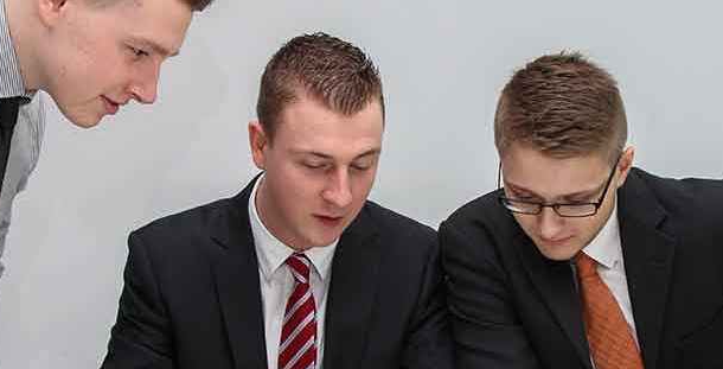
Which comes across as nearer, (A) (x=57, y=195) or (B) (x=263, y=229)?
(B) (x=263, y=229)

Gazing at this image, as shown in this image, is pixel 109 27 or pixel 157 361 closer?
pixel 109 27

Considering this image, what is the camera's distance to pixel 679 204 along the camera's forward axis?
248 cm

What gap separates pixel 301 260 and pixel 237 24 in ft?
3.53

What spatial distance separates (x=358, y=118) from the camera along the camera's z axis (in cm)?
237

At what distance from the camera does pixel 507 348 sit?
243 cm

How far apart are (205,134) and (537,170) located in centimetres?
131

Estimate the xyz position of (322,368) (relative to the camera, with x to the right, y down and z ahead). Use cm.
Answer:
(-7, 34, 249)

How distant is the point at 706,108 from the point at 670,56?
0.16 meters

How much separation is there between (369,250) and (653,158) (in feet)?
3.49

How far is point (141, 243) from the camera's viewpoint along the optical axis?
2.53 meters

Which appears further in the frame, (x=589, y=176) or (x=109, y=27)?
(x=589, y=176)

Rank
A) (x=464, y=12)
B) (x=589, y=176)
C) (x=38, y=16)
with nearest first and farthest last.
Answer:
(x=38, y=16) < (x=589, y=176) < (x=464, y=12)

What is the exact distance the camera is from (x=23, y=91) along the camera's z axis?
191 centimetres

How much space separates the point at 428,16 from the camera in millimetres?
3362

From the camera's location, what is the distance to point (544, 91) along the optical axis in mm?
2350

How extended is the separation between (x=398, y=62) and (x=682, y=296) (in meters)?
1.16

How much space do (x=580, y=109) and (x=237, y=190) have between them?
4.19 ft

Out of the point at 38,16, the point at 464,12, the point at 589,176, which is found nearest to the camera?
the point at 38,16

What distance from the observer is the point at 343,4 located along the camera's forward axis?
3.38 metres

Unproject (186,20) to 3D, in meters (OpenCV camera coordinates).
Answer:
(-0.25, -0.24, 2.00)

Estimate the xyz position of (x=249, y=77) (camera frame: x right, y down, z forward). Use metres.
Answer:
(-0.28, -0.26, 3.41)

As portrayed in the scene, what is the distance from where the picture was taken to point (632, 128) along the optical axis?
3.31 meters
